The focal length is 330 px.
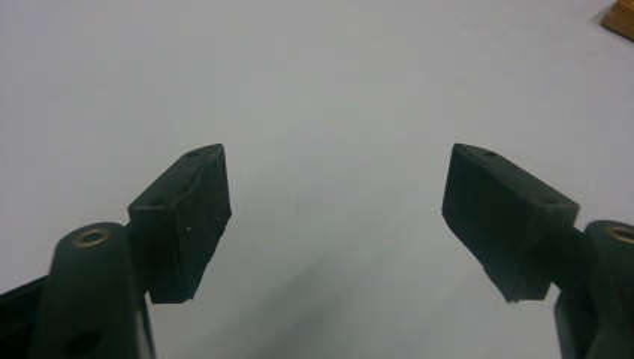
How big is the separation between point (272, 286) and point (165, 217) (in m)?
0.076

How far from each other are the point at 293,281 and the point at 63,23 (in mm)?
244

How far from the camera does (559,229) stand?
73 mm

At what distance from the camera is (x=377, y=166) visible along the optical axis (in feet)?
0.583

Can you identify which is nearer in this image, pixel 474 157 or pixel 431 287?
pixel 474 157

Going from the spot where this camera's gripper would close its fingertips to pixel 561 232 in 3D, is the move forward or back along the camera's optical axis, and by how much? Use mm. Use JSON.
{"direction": "back", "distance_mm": 35}

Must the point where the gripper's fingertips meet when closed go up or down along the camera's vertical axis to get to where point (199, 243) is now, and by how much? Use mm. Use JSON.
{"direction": "down", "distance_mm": 21}

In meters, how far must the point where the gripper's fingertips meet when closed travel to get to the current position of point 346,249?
0.055

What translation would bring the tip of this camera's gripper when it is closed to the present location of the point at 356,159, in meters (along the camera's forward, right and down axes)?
(0.071, 0.017, -0.007)

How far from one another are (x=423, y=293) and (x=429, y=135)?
0.097m

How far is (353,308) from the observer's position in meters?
0.133

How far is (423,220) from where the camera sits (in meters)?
0.161

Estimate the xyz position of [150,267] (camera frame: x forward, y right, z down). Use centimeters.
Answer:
(7.5, -3.9, 2.0)

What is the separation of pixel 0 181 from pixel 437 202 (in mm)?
211

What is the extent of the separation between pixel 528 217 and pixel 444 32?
23.8cm

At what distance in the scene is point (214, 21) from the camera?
0.801 feet

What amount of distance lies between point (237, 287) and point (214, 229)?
0.049m

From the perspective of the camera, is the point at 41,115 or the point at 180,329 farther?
the point at 41,115

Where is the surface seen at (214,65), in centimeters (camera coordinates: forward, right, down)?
(21.5, -6.8, -7.6)

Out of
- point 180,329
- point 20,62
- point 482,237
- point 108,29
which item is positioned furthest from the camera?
point 108,29

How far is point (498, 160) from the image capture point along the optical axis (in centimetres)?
9.2

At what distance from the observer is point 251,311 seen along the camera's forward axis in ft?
0.421

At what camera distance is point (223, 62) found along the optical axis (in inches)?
8.55

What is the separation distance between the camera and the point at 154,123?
180 mm

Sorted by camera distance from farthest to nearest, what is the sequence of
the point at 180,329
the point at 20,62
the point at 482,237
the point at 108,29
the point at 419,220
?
the point at 108,29, the point at 20,62, the point at 419,220, the point at 180,329, the point at 482,237

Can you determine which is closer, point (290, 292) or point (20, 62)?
point (290, 292)

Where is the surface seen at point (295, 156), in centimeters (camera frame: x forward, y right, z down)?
(17.6, -1.2, -1.3)
